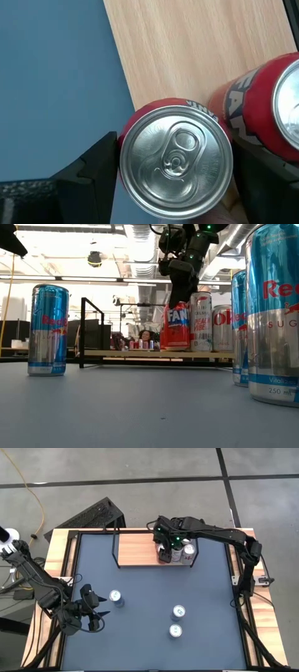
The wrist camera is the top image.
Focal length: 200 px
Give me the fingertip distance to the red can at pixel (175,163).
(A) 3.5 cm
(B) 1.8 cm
(B) 1.8 cm
